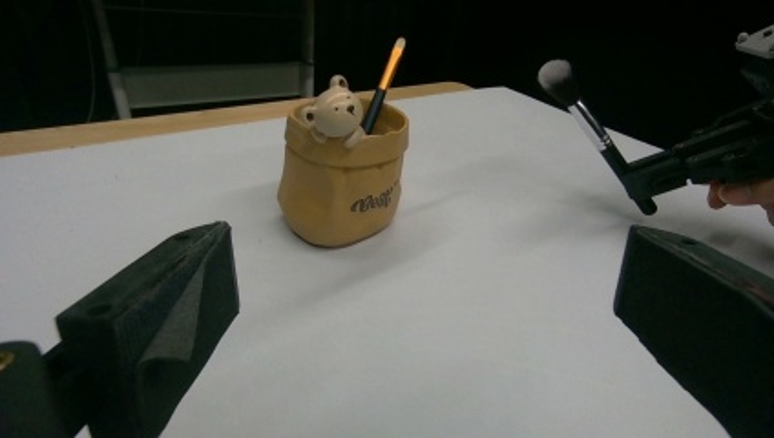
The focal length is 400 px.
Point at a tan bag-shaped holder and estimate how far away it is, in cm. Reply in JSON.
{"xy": [338, 179], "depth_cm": 23.4}
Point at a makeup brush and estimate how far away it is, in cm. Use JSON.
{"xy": [585, 117], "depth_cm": 31.2}
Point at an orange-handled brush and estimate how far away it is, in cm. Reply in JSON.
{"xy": [384, 81], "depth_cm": 27.4}
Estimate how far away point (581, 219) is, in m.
0.339
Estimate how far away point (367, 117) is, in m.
0.269
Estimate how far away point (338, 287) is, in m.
0.235
